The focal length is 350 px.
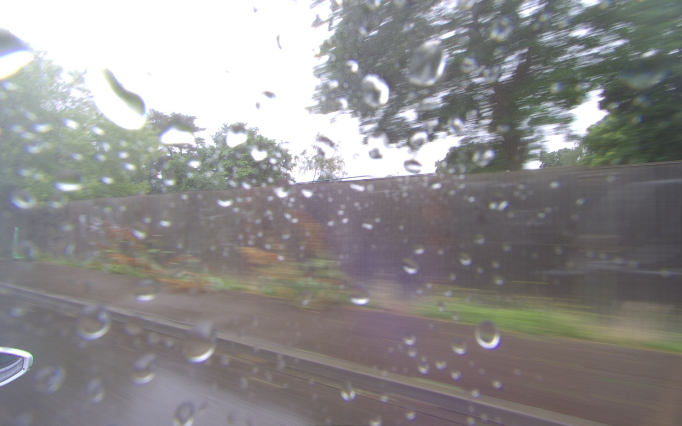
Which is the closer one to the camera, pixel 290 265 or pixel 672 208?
pixel 672 208

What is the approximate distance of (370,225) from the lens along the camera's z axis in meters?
5.97

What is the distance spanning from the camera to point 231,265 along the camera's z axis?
771 centimetres

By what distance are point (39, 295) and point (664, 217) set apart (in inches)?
411

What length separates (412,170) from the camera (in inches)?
217

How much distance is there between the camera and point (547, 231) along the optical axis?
179 inches

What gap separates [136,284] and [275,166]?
2246 inches

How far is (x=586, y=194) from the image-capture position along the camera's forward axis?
4215 millimetres

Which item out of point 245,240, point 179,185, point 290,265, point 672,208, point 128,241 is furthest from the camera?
point 179,185

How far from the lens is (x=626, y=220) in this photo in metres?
4.16

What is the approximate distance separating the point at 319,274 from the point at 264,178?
5667cm

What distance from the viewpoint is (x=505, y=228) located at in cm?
483

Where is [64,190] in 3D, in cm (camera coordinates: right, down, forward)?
(-994, -101, 1251)

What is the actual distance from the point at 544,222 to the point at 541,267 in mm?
577

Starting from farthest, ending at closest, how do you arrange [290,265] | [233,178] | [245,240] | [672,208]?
[233,178] → [245,240] → [290,265] → [672,208]

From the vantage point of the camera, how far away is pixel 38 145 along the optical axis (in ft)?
43.7

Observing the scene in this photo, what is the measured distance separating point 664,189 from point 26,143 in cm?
1767

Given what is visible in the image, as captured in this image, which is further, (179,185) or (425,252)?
(179,185)

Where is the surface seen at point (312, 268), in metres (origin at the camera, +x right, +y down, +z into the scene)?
(-0.54, 0.88, 6.54)

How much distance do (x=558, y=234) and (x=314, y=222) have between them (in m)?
3.88

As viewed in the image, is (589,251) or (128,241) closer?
(589,251)

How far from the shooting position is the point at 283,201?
6947mm

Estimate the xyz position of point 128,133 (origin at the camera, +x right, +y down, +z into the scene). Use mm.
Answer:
(-9506, -3716, 15597)
